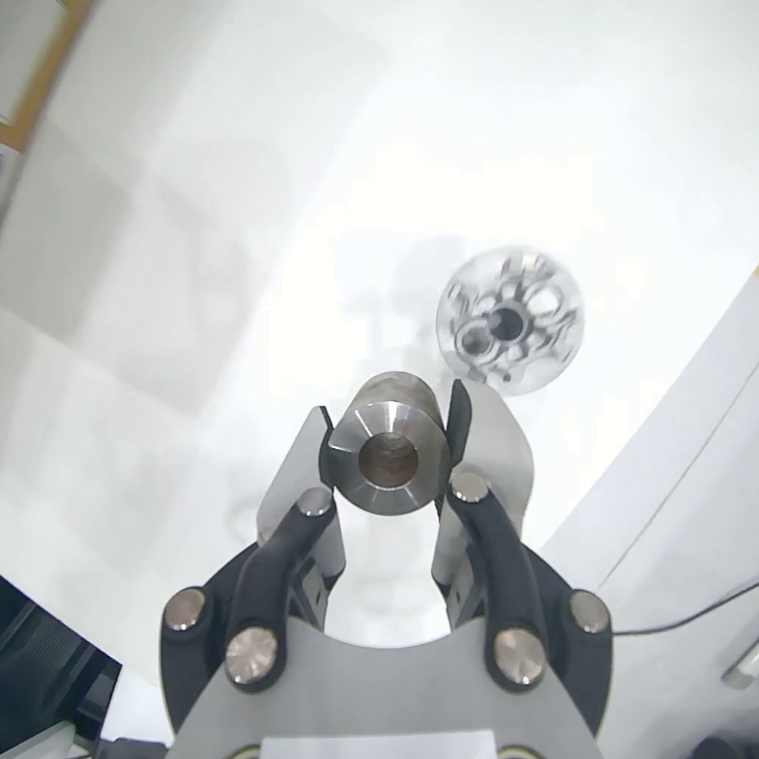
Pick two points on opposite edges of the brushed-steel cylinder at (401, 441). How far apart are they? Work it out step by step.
Actual size ≈ 3.5 cm
Opposite edges: (330, 457), (444, 432)
Size in pixels = √((444 − 330)² + (457 − 432)²) = 117 px
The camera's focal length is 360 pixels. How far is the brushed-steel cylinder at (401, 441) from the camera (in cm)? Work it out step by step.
Distance from the camera = focal length × actual size / size in pixels = 360 × 3.5 / 117 = 10.8 cm
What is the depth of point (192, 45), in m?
0.185
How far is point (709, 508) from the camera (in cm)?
71.7
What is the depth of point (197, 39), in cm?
18.5
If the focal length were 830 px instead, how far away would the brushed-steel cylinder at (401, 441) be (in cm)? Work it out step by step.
Distance from the camera = focal length × actual size / size in pixels = 830 × 3.5 / 117 = 24.8 cm
